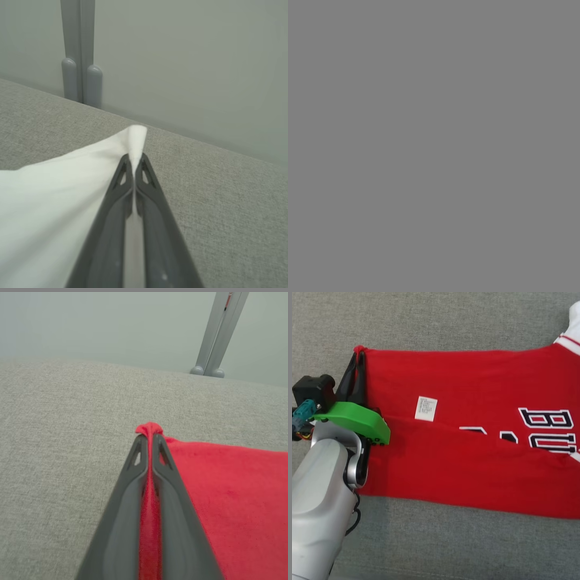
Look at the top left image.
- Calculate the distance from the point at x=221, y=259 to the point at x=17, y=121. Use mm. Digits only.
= 223
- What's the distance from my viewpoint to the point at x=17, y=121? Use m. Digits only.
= 0.192
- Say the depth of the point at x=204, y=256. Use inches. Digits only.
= 6.0
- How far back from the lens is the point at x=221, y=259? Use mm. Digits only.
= 154
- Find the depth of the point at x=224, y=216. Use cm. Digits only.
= 18.2
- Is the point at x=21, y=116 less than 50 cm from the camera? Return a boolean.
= true
